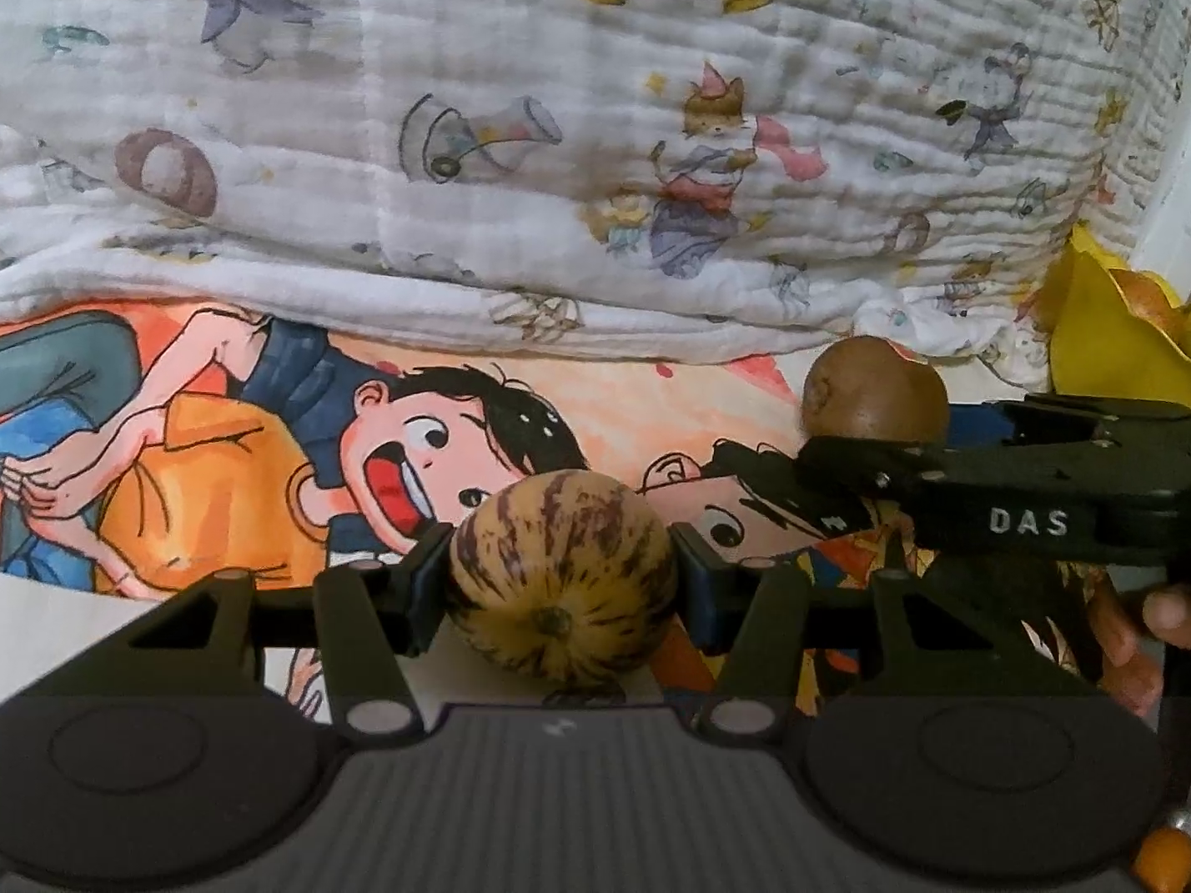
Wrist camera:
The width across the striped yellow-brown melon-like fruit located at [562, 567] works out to 0.046 m.
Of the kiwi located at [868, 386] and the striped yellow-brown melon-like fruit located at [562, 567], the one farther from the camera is the kiwi.
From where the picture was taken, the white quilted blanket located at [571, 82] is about 0.165 m away.
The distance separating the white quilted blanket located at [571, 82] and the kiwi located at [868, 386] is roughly 0.141 m.
